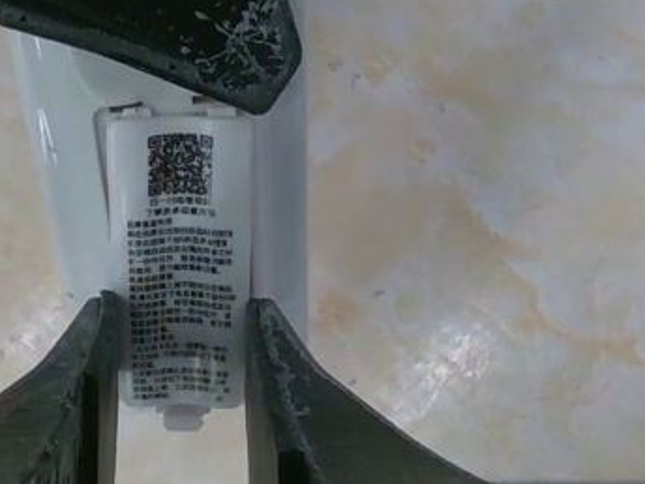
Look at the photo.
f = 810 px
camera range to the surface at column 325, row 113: 256 millimetres
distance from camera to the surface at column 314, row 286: 262 millimetres
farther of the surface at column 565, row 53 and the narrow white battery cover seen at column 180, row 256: the surface at column 565, row 53
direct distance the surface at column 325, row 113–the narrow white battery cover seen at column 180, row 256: 124 millimetres
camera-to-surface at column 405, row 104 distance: 257 millimetres
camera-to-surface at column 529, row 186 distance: 262 millimetres
